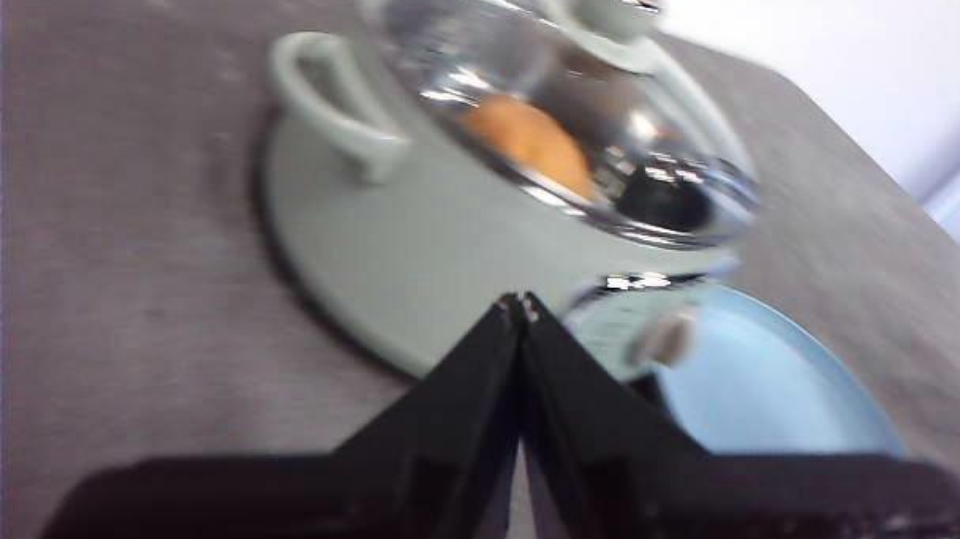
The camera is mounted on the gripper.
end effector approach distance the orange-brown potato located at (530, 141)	0.24 metres
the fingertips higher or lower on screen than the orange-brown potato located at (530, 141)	lower
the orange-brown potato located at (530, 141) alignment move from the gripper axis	0.01 metres to the right; 0.04 metres down
